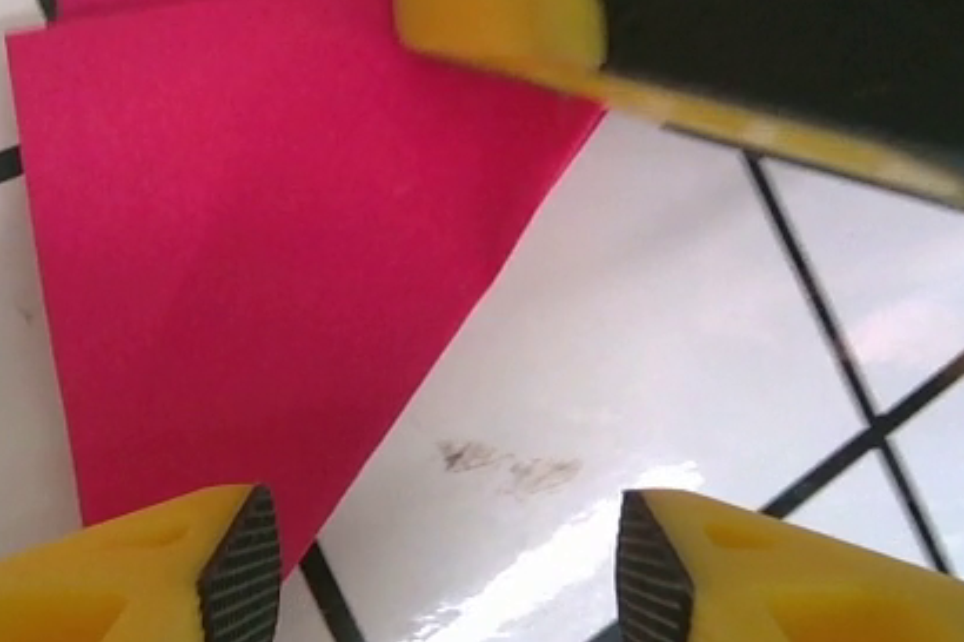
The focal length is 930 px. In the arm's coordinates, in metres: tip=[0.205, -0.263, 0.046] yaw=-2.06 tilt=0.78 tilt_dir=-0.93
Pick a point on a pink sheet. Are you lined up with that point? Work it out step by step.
Pink sheet: at (280, 203)
Where the gripper would land if it went straight down: (334, 494)
Error right in the image ≈ -0.009 m
Error up in the image ≈ 0.040 m
Image right, in the arm's axes = (cos(yaw), sin(yaw)) = (cos(-2.06), sin(-2.06)) = (-0.470, -0.883)
Image up, in the arm's axes = (-sin(yaw), cos(yaw)) = (0.883, -0.470)
Move = error right × image right + error up × image up = -0.009 × (-0.470, -0.883) + 0.040 × (0.883, -0.470) = (0.040, -0.011) m
New position = tip + move = (0.205, -0.263) + (0.040, -0.011) = (0.245, -0.274) m
Length of the move = √(0.040² + (-0.011)²) = 0.041 m
Lined up (within 0.02 m)? 0.041 ≥ 0.02, so no
